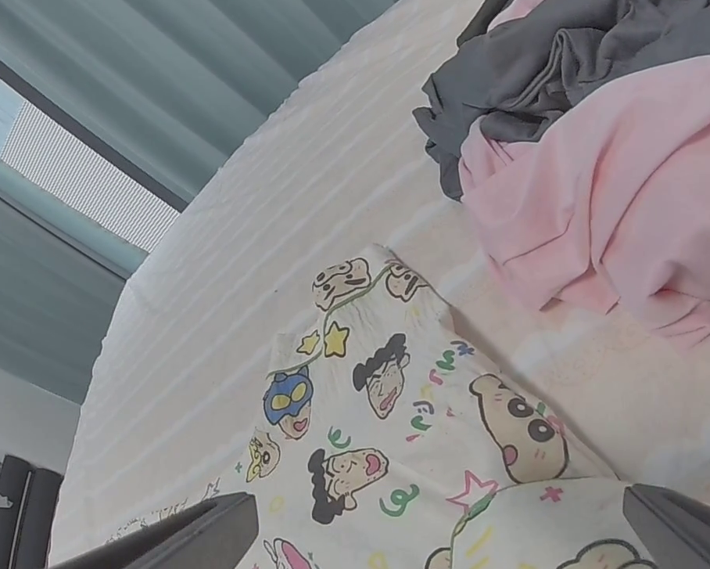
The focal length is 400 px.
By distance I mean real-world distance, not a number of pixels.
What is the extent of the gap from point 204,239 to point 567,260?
2.535 ft

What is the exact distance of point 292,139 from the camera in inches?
29.53

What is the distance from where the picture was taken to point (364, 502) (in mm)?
207

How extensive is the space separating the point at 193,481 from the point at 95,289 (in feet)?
6.035

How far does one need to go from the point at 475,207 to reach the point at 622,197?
0.344 ft

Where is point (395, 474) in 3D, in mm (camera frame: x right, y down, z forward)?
(19, 102, 203)

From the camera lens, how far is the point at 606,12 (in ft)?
0.596

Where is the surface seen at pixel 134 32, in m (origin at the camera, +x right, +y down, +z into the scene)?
(-0.770, -0.836, 1.180)

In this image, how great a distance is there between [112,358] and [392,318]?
1024mm

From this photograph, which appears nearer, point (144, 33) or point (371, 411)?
point (371, 411)

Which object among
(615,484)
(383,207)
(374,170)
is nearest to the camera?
(615,484)

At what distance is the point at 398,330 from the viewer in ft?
0.845

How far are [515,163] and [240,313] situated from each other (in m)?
0.365

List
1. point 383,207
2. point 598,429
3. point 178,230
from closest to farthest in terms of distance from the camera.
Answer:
point 598,429
point 383,207
point 178,230

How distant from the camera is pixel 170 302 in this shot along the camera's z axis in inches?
30.54

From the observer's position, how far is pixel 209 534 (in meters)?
0.075

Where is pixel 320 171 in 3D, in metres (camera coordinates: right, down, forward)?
(-0.048, -0.152, 0.539)

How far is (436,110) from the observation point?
0.353 meters

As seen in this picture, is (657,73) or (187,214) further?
(187,214)

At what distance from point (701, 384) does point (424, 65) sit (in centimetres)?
50.0

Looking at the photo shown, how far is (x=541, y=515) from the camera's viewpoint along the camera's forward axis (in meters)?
0.128

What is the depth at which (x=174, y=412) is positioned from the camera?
0.484m

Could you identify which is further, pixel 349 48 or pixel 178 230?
pixel 178 230
